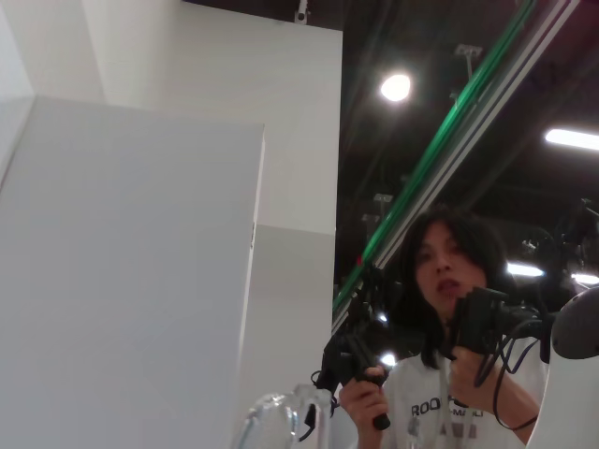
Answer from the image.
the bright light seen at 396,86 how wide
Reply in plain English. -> 0.18 metres wide.
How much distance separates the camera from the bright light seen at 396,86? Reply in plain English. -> The bright light seen at 396,86 sits about 3.73 metres away.
